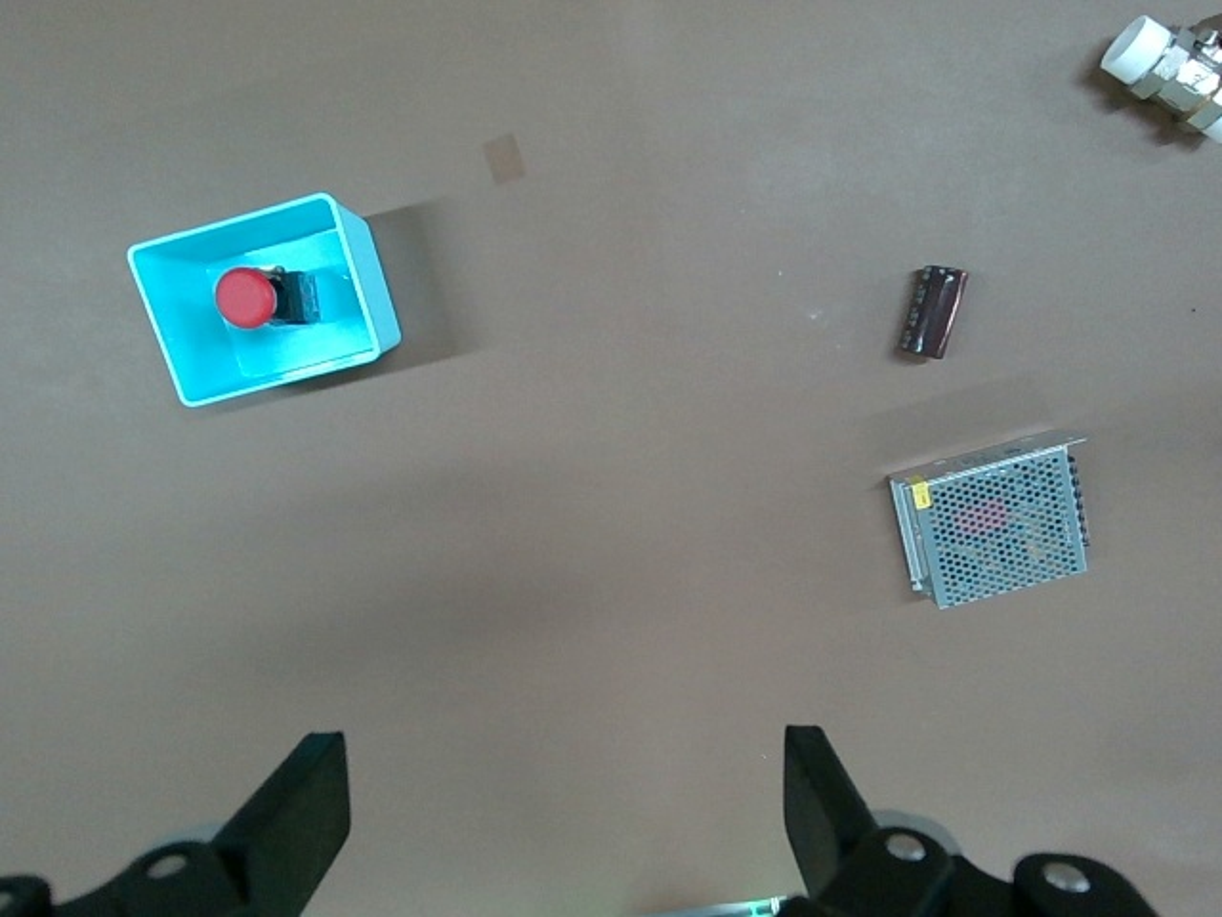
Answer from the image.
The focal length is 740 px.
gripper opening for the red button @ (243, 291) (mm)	39
